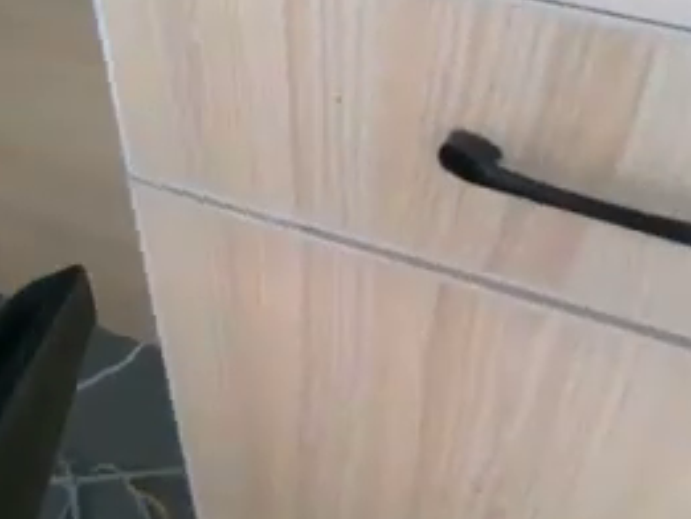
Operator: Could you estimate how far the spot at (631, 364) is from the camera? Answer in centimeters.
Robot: 39.0 cm
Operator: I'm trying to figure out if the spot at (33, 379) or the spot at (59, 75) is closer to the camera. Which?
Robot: the spot at (33, 379)
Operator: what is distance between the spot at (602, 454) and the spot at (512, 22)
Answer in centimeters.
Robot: 24.2 cm
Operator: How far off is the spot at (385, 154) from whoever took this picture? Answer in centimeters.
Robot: 36.7 cm
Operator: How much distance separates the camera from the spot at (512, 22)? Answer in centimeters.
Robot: 30.4 cm
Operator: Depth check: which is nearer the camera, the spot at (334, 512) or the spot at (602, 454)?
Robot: the spot at (602, 454)
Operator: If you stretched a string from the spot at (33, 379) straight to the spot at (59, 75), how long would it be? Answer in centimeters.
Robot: 105.2 cm
